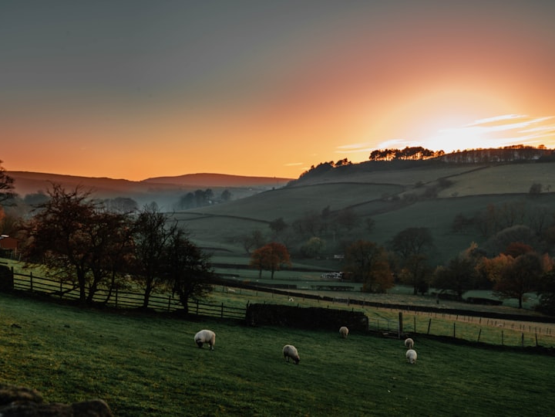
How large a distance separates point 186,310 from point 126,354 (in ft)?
60.4

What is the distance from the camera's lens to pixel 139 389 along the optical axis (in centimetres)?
1425

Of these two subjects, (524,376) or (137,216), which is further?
(137,216)

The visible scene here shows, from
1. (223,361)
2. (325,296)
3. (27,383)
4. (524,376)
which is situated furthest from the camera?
(325,296)

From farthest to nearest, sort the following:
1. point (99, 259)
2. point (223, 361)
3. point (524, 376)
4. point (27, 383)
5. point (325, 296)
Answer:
point (325, 296) > point (99, 259) > point (524, 376) > point (223, 361) > point (27, 383)

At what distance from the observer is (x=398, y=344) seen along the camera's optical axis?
118ft

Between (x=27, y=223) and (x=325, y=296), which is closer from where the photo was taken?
(x=27, y=223)

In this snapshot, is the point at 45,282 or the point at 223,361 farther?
the point at 45,282

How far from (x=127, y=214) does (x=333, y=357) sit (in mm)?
20385

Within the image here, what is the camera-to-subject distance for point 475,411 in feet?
64.8

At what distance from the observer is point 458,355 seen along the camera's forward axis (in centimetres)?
3455

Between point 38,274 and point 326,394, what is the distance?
35178mm

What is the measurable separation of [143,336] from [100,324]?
3.17 m

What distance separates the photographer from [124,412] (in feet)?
39.7

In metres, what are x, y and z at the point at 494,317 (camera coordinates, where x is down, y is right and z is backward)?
(15.26, 30.30, -65.55)

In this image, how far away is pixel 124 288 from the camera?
35933 mm

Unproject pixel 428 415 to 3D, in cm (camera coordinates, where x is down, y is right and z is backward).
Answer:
(795, 578, -1794)

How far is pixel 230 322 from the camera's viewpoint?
3630 cm

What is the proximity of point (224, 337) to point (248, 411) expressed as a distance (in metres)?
15.4

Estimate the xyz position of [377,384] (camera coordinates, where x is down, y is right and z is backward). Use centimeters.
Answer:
(832, 471, -2203)

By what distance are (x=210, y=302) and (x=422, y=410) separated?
27891 mm

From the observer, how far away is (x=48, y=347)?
1736 cm

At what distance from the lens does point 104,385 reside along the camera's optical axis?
45.5 ft
